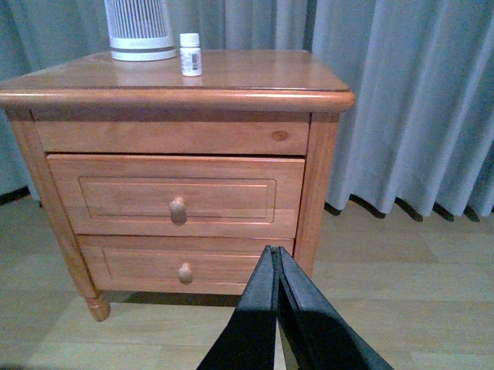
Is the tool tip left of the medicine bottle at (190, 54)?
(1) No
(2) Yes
(1)
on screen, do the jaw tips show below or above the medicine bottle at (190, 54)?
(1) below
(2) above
(1)
